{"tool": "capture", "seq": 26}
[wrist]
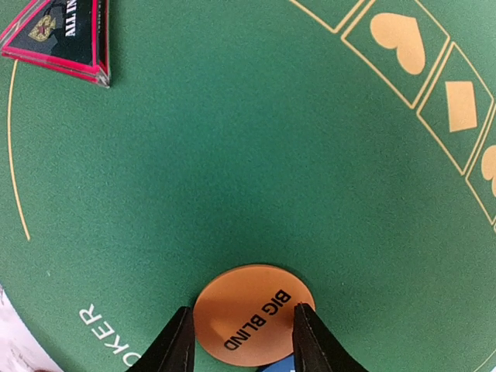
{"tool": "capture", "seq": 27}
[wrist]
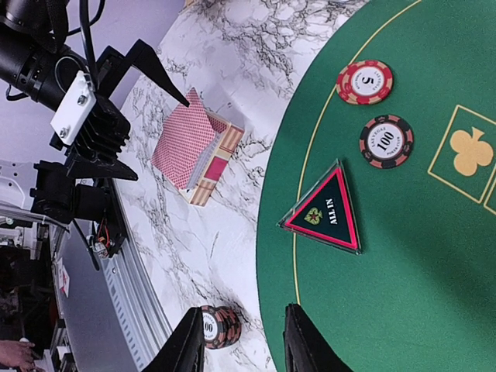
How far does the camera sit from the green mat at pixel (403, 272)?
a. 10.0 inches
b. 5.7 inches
b.
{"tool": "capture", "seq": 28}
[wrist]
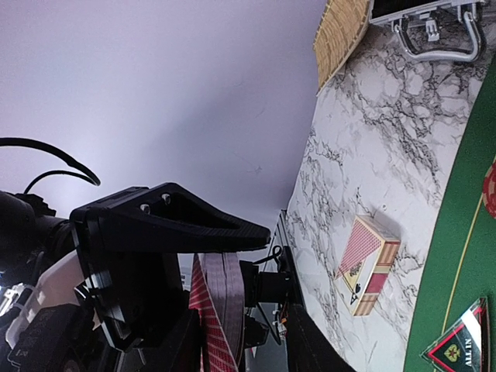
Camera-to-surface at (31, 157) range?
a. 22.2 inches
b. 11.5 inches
a.
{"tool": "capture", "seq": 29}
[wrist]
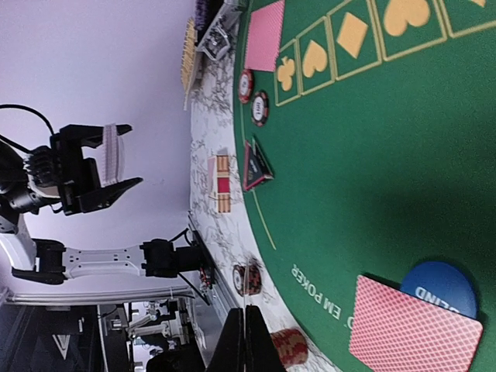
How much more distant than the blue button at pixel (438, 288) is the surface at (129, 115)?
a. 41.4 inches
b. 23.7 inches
b.
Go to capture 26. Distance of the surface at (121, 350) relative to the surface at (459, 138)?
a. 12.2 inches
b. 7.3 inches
b.
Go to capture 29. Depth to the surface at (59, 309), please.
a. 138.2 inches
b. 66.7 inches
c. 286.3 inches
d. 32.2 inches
d.
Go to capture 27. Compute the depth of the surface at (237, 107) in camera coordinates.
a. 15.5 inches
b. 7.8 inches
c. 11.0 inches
c.
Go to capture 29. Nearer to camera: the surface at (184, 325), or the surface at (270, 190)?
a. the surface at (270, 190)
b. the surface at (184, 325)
a.
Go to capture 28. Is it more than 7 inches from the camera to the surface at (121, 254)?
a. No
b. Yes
a.
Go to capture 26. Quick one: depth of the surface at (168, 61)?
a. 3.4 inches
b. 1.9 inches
a.
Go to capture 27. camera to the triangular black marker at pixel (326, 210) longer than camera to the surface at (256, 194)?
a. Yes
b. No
b.
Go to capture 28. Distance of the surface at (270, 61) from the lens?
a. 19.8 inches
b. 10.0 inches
a.
